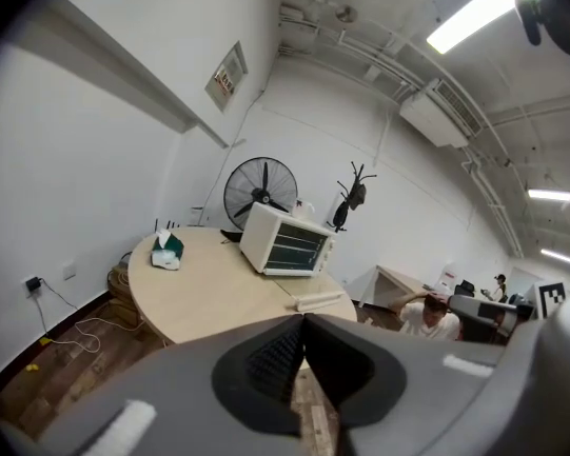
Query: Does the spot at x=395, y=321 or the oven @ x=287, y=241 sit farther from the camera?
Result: The spot at x=395, y=321 is the more distant one.
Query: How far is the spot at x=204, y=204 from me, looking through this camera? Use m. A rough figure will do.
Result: That's 1.8 m.
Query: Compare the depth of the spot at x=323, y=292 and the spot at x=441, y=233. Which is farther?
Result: The spot at x=441, y=233 is further away.
